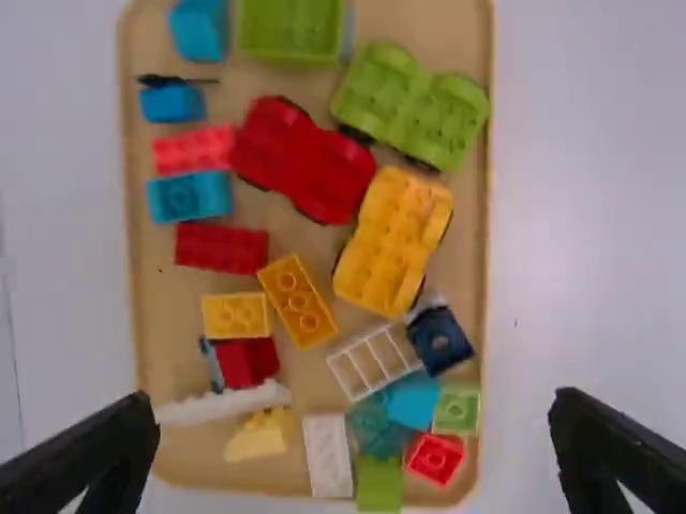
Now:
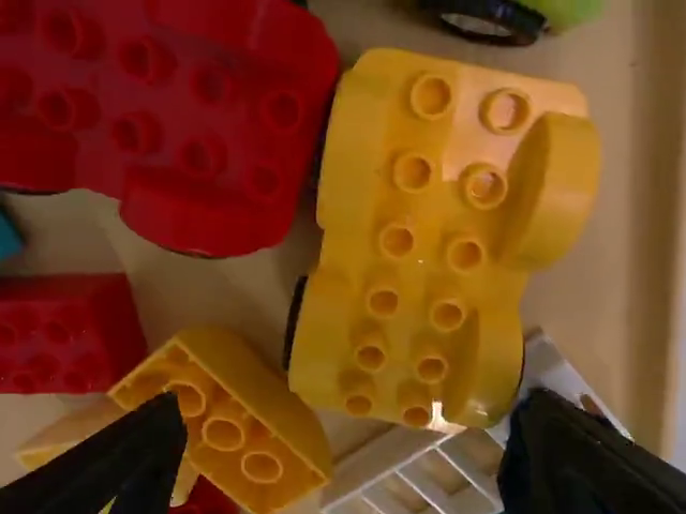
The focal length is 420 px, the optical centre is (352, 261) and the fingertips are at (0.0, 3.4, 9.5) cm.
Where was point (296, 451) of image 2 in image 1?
[326, 312]
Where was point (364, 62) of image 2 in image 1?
[383, 169]
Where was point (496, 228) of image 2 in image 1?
[416, 232]
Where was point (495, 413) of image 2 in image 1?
[406, 306]
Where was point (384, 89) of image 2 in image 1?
[388, 179]
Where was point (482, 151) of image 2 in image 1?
[415, 205]
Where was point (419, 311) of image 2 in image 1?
[388, 255]
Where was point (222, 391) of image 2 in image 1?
[304, 280]
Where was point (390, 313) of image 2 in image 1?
[378, 254]
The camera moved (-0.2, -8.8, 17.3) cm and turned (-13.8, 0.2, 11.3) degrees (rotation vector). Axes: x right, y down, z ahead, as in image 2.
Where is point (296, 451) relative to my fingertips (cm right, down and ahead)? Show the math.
Same point in image 1: (326, 312)
Lens distortion: small
With the camera's turn undone = (326, 312) rotated by (13.8, -0.2, -11.3) degrees = (325, 215)
Shift in y = 215 − 451 = -236 px
Pixels from centre = 215 − 261 = -46 px
Depth = (focal length × move down − pixels from centre × move ahead) / shift = (420 × (-8.8) − (-46) × 17.3) / (-236) = (-3696 − (-795.8)) / (-236) = -2900.2 / (-236) = 12.3 cm
Right of the camera = (x − centre x) × depth / focal length = (296 − 352) × 12.3 / 420 = -1.6 cm
Down from the camera = (y − centre y) × depth / focal length = (451 − 261) × 12.3 / 420 = 5.6 cm
Offset = (right, down, depth) − fingertips = (-1.6, 5.6, 12.3) − (0.0, 3.4, 9.5) = (-1.6, 2.2, 2.8) cm
Would closing now pinch that exact spot? no
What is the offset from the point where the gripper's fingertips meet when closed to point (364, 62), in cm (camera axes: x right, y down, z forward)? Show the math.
Same point in image 1: (383, 169)
Lens distortion: small
With the camera's turn undone = (383, 169) rotated by (13.8, -0.2, -11.3) degrees = (353, 51)
Shift in x = 353 − 364 = -11 px
Pixels from centre = 353 − 352 = 1 px
Depth = (focal length × move right − pixels from centre × move ahead) / shift = (420 × (-0.2) − 1 × 17.3) / (-11) = (-84 − 17.3) / (-11) = -101.3 / (-11) = 9.2 cm
Right of the camera = (x − centre x) × depth / focal length = (364 − 352) × 9.2 / 420 = 0.3 cm
Down from the camera = (y − centre y) × depth / focal length = (62 − 261) × 9.2 / 420 = -4.4 cm
Offset = (right, down, depth) − fingertips = (0.3, -4.4, 9.2) − (0.0, 3.4, 9.5) = (0.3, -7.8, -0.3) cm
Would closing now pinch that exact spot? no
